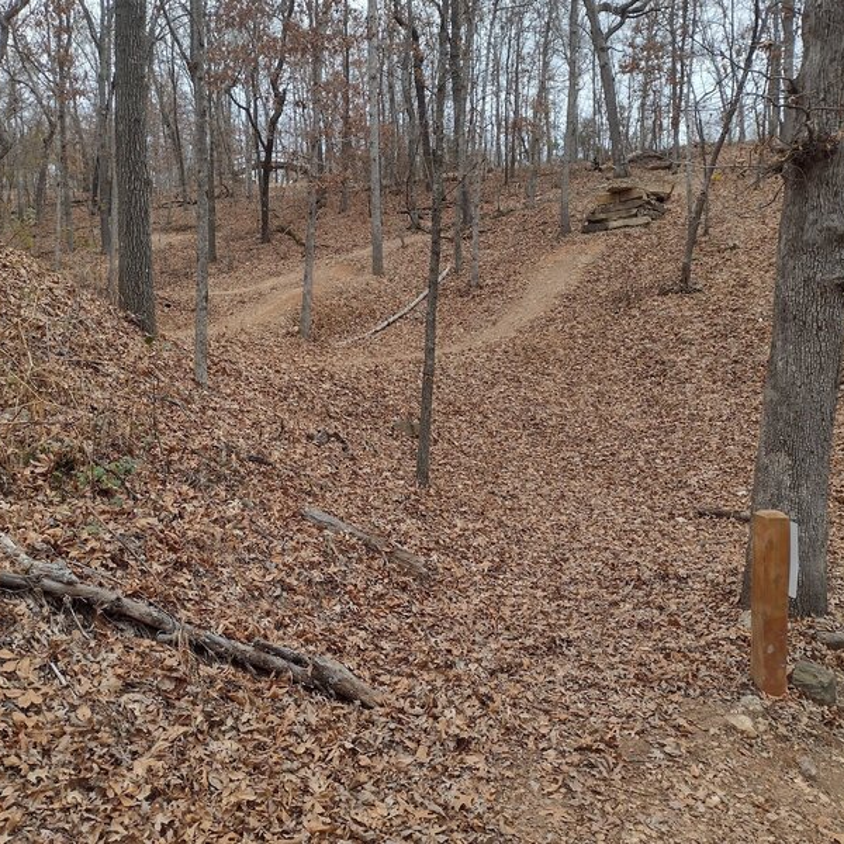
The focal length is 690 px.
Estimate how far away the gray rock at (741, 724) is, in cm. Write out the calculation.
Opposite edges: (725, 716), (757, 734)
Actual size ≈ 24.4 cm
Apparent size = √((757 - 725)² + (734 - 716)²) = 37 px
Depth = focal length · actual size / apparent size = 690 · 24.4 / 37 = 455.0 cm
